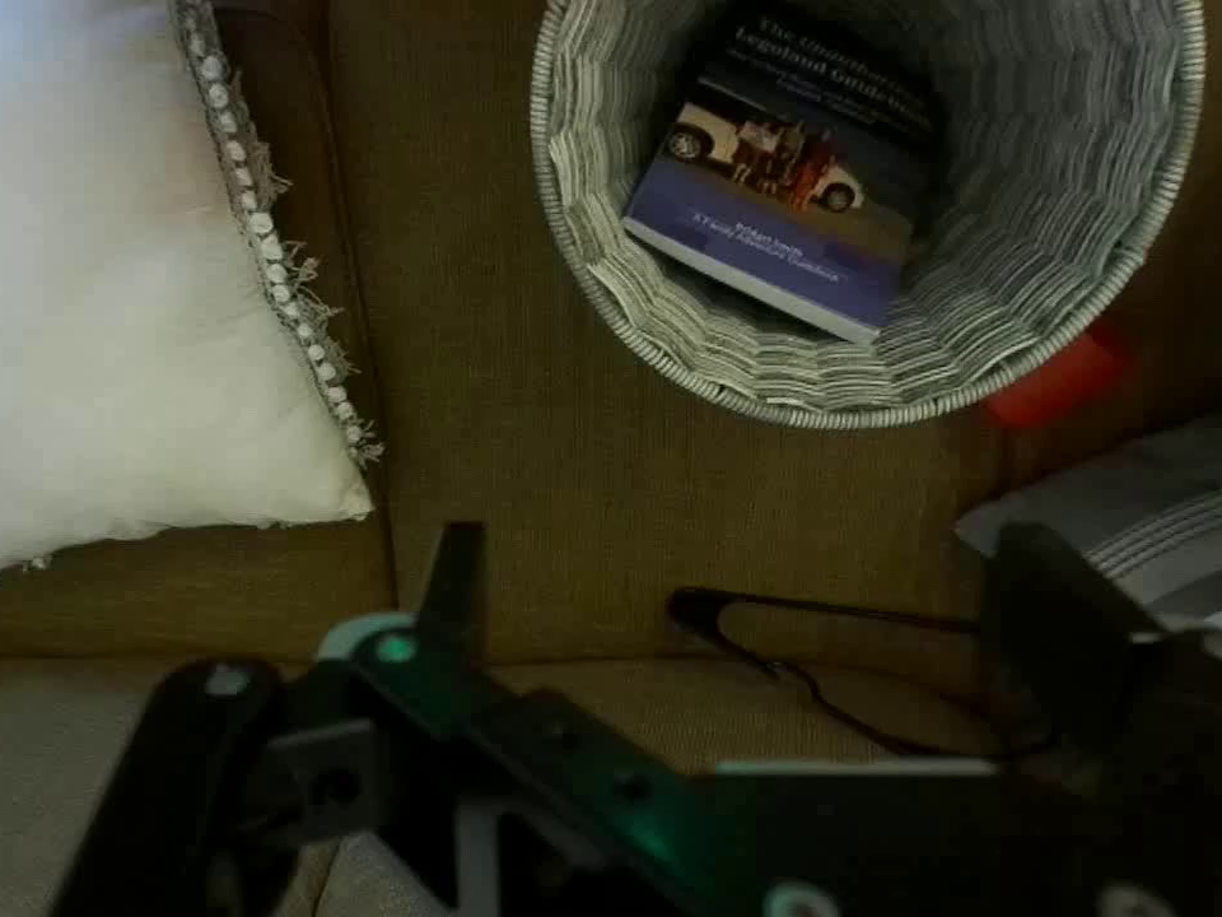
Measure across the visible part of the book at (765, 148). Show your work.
Actual size ≈ 17.1 cm
Endpoints: (680, 110), (918, 217)
Size in pixels = √((918 - 680)² + (217 - 110)²) = 261 px
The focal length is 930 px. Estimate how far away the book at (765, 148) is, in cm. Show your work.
Distance = focal length × actual size / size in pixels = 930 × 17.1 / 261 = 60.9 cm
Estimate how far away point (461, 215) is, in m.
0.740
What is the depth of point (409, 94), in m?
0.720
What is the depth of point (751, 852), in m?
0.075
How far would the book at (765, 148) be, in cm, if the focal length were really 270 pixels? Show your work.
Distance = focal length × actual size / size in pixels = 270 × 17.1 / 261 = 17.7 cm
